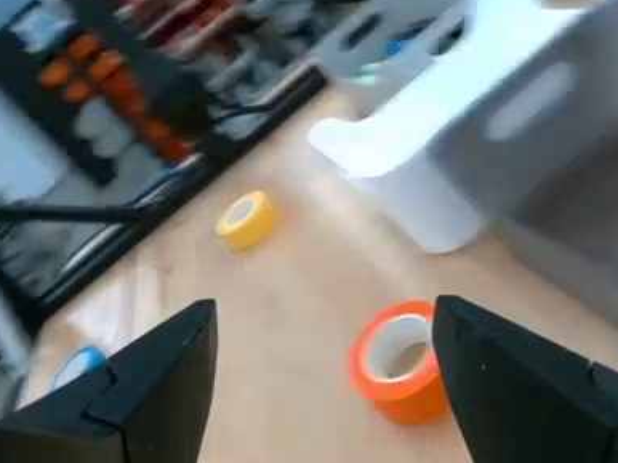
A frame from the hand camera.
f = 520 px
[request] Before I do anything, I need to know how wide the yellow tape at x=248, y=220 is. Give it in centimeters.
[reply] 6.1 centimetres
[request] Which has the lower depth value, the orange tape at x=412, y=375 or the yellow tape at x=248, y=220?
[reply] the orange tape
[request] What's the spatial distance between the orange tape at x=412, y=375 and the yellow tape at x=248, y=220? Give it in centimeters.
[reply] 28.3 centimetres
